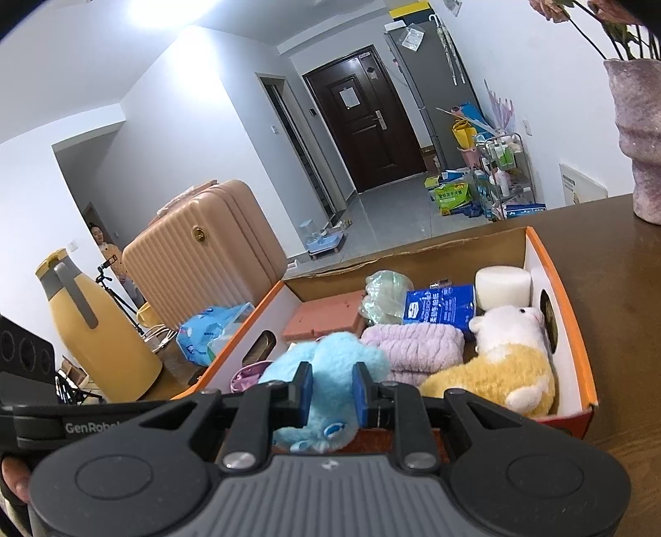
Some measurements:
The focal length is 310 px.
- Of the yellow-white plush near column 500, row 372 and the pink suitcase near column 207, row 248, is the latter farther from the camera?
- Yes.
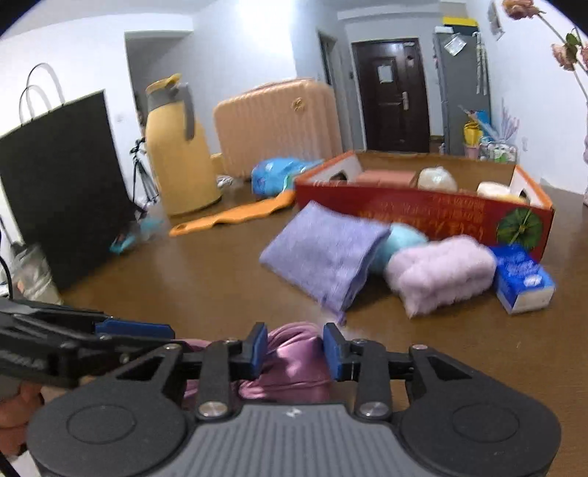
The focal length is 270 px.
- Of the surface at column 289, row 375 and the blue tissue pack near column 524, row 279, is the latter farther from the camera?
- Yes.
